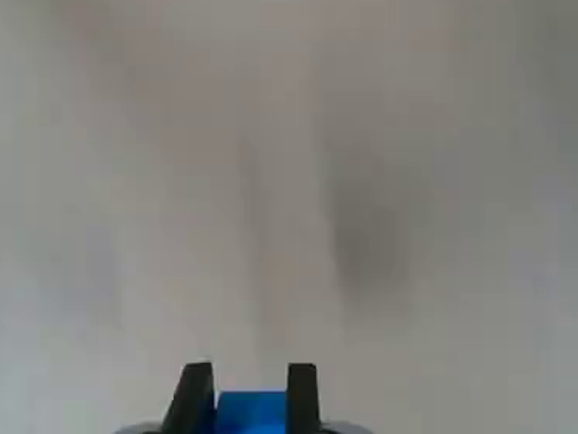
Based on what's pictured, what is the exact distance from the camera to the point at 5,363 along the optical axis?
0.235 metres

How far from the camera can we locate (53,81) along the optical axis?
0.773 feet

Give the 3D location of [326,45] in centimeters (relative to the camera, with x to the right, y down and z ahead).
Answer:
(1.5, -6.9, 23.8)

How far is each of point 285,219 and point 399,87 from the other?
7.0cm

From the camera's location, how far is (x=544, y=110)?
24.1 centimetres

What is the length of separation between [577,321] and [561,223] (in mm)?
39

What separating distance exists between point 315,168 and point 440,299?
7.2 cm

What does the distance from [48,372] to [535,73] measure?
227 millimetres

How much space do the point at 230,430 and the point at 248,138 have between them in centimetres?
12.5

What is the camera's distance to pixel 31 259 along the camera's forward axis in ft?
0.773

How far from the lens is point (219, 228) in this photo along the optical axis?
0.780 ft

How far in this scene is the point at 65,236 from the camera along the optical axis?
0.774ft

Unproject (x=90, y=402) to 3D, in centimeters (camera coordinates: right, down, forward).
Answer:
(-7.7, 7.2, 23.6)

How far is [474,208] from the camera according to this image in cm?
24.0

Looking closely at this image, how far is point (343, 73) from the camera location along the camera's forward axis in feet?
0.782

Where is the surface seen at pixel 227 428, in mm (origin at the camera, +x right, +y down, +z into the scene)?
(-15, 49, 143)

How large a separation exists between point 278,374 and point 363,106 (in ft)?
0.365

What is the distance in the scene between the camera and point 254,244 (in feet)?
0.781
